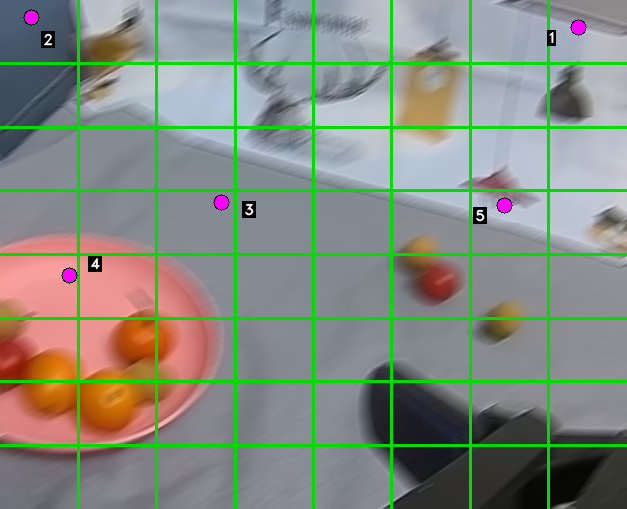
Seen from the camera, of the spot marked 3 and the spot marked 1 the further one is the spot marked 1.
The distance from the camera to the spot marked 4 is 19.2 inches.
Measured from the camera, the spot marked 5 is 27.5 inches away.
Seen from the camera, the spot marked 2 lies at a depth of 24.4 inches.
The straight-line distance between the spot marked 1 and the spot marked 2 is 24.5 inches.
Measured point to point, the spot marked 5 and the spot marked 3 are 11.7 inches apart.
